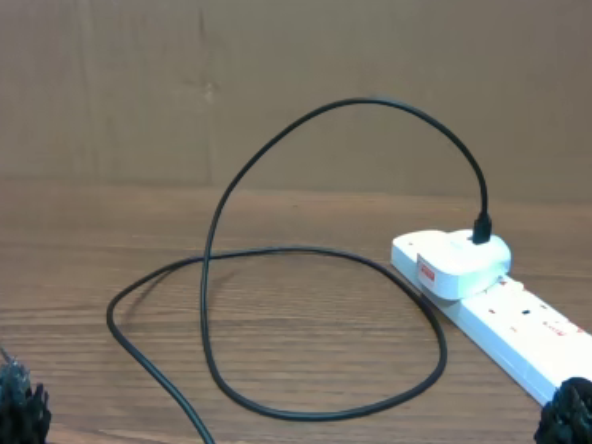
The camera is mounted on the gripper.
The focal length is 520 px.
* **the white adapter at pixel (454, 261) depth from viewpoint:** 38.6 cm
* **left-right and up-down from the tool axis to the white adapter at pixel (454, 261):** 10.9 cm right, 12.2 cm down
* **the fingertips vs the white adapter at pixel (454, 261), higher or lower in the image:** lower
